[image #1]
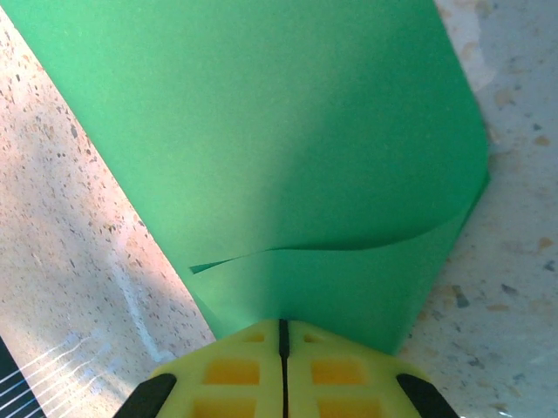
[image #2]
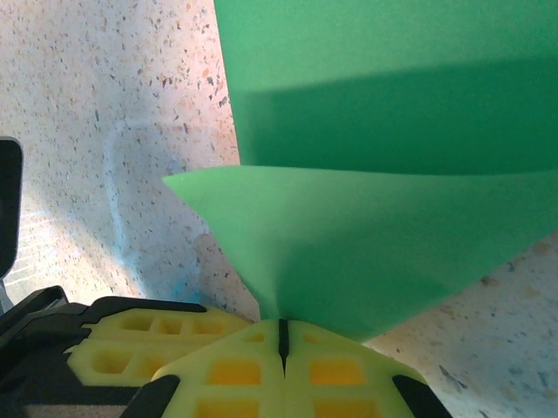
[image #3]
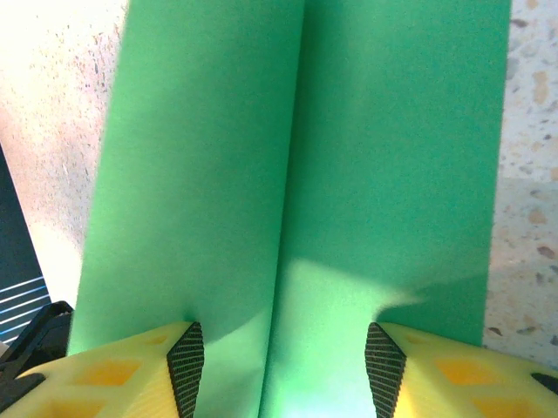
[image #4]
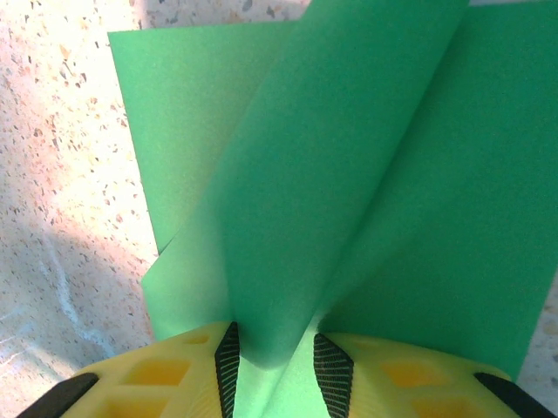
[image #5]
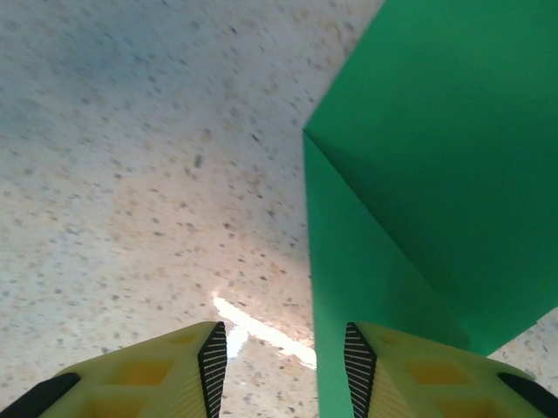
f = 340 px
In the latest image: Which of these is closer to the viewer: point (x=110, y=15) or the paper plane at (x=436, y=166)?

The paper plane at (x=436, y=166).

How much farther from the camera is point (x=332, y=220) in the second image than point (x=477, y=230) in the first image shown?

2.5 centimetres.

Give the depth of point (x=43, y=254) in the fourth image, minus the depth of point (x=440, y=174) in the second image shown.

9.3 centimetres.

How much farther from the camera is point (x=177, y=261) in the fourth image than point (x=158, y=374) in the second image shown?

4.0 centimetres.

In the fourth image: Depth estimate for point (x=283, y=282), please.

About 8.3 centimetres.

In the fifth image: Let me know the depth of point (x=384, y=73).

About 11.5 centimetres.

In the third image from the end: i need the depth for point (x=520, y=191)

About 6.1 centimetres.

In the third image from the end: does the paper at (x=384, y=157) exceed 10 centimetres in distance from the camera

No.

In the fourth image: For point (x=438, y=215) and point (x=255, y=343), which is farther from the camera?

Point (x=255, y=343).

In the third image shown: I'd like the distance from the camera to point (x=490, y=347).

About 7.2 centimetres.

